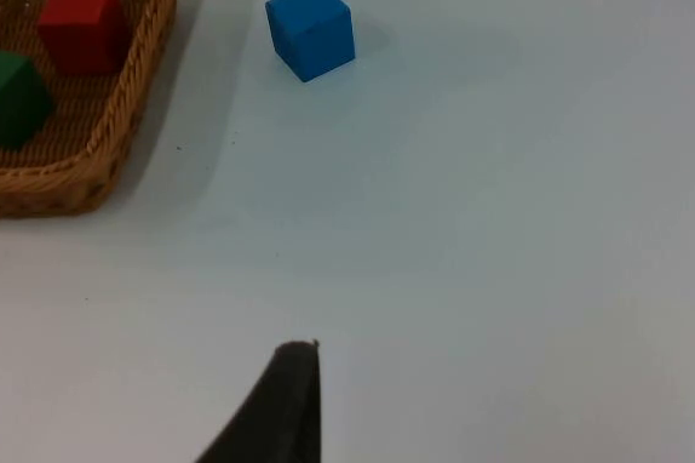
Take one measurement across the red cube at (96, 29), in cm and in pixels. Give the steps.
True size: about 6.9 cm
Edges: (38, 29), (128, 29)
Size in the image = 128 - 38 = 90 px
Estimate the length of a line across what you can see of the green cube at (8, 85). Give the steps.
True size: about 6.7 cm
Edges: (8, 52), (8, 147)
Size in the image = 147 - 52 = 95 px
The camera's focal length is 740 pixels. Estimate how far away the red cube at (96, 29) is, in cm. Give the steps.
Depth = focal length * true size / size in the image = 740 * 6.9 / 90 = 56.7 cm
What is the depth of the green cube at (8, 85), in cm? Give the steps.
Depth = focal length * true size / size in the image = 740 * 6.7 / 95 = 52.2 cm
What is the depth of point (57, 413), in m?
0.418
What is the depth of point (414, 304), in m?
0.443
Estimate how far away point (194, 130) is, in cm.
55.6
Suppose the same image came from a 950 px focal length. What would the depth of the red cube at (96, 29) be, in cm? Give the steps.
Depth = focal length * true size / size in the image = 950 * 6.9 / 90 = 72.8 cm
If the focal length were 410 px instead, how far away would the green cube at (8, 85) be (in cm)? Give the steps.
Depth = focal length * true size / size in the image = 410 * 6.7 / 95 = 28.9 cm
